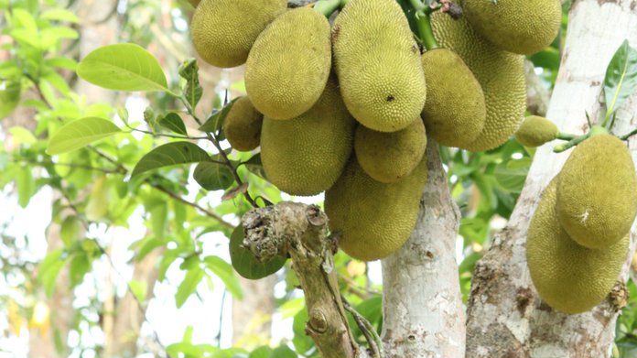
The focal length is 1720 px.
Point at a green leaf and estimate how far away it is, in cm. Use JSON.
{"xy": [123, 69], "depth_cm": 324.4}
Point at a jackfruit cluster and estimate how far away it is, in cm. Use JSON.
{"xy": [583, 225], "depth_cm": 281.4}
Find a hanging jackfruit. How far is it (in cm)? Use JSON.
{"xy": [378, 62], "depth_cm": 283.7}
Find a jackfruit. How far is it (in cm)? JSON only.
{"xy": [488, 75], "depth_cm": 312.2}
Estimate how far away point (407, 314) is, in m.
2.94
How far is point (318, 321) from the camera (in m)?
2.71
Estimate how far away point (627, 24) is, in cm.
323.2
